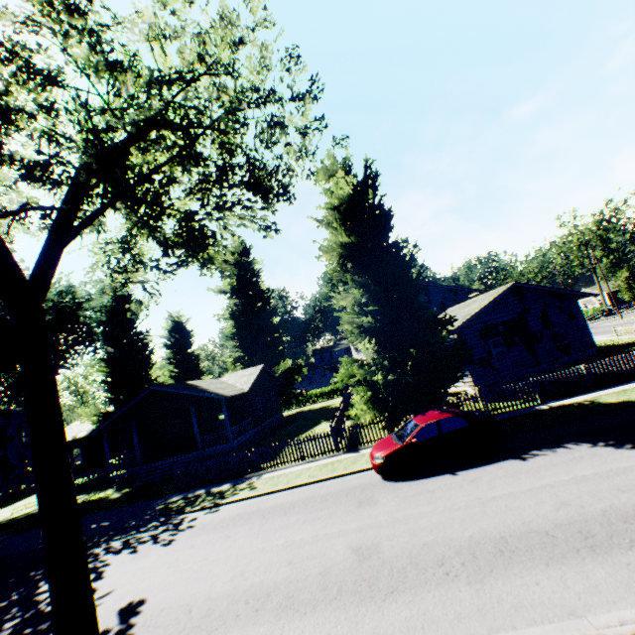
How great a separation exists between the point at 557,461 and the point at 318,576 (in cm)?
762

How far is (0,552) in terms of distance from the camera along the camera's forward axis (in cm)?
1574

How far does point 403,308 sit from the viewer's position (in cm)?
1633

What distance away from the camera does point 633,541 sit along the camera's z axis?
18.9 feet

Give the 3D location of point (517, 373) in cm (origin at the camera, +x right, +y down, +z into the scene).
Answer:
(1263, 354, 2006)

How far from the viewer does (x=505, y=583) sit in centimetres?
560

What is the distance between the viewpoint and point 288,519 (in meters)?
10.6

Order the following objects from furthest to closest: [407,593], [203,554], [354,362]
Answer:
[354,362]
[203,554]
[407,593]

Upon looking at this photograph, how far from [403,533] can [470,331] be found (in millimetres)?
14949

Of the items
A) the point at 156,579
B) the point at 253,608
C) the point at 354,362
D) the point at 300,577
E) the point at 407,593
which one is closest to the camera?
the point at 407,593

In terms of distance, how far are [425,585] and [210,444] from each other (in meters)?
23.6

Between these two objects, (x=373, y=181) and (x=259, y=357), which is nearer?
(x=373, y=181)

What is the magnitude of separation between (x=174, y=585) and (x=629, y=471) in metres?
12.1

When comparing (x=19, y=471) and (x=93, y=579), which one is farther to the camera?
(x=19, y=471)

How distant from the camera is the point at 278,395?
37.8 m

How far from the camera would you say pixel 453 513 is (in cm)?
823

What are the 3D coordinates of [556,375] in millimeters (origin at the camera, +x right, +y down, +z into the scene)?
(11949, 2906, 15898)

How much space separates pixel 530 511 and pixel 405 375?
740 cm

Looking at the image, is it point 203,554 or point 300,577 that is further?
point 203,554

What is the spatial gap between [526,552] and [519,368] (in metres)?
16.5

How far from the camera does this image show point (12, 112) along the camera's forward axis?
25.7ft

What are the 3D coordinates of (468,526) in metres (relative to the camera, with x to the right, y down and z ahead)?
(3.58, 4.94, 7.51)

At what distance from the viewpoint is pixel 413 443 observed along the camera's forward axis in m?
11.6
